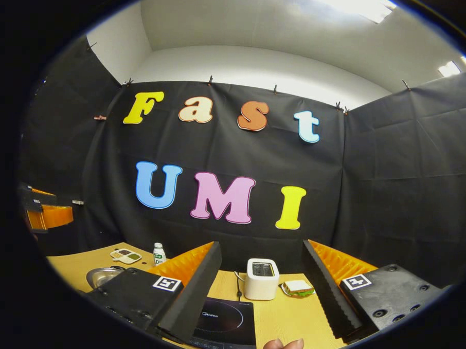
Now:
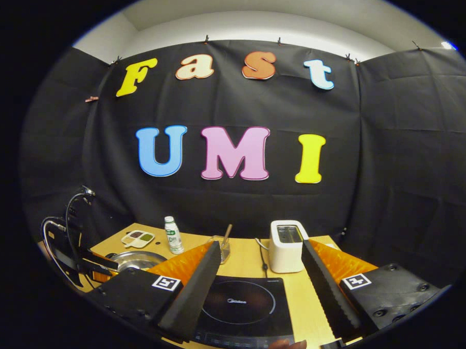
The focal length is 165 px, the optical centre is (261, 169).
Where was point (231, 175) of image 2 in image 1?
[217, 216]
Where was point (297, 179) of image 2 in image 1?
[277, 225]
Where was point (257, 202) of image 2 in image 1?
[238, 243]
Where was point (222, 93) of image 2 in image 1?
[217, 141]
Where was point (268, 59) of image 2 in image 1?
[261, 110]
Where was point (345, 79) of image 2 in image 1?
[332, 130]
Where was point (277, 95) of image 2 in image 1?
[266, 147]
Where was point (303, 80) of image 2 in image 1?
[291, 133]
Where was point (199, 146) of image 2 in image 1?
[191, 188]
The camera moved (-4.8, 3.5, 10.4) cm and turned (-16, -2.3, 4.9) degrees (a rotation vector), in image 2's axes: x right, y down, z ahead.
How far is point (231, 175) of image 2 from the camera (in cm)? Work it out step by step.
Same point in image 1: (217, 216)
Lens distortion: too large to triangulate
Depth ~ 87.0 cm
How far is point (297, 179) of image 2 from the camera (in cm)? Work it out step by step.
Same point in image 1: (277, 225)
Lens distortion: too large to triangulate
Depth ~ 90.5 cm
